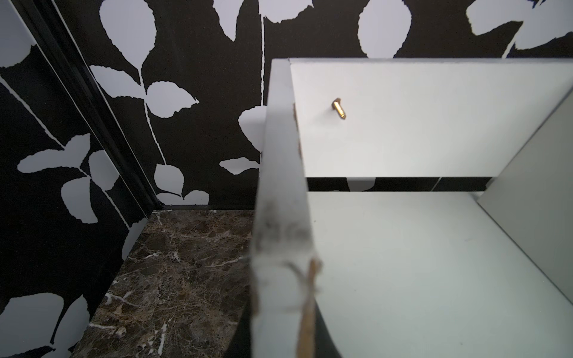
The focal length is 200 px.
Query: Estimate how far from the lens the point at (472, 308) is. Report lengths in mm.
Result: 124
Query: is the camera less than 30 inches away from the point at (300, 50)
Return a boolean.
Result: true
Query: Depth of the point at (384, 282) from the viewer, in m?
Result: 0.135
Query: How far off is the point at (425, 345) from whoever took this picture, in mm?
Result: 111
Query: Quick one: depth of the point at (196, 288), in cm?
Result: 37.4
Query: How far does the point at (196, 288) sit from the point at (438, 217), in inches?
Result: 15.4
